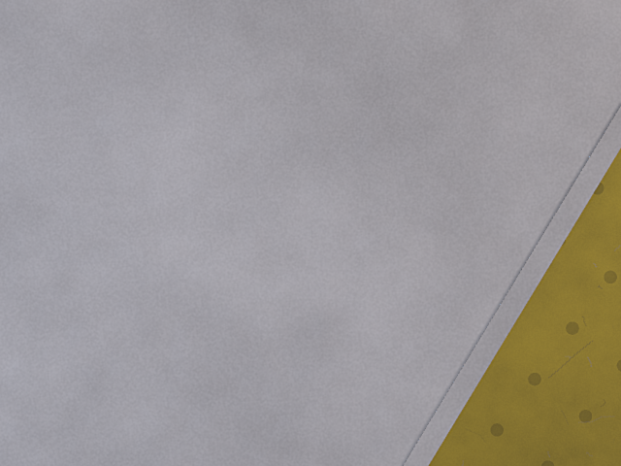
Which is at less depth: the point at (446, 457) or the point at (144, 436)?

The point at (144, 436) is in front.

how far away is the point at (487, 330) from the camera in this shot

Its depth is about 47.1 cm.

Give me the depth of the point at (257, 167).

46.9 cm or so.

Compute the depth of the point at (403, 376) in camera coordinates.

Estimated at 47.2 cm.

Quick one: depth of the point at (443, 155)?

I'd say 46.8 cm.

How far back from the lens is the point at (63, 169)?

46.9 cm or so.

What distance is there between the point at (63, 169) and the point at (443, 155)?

Estimated: 10.6 cm.

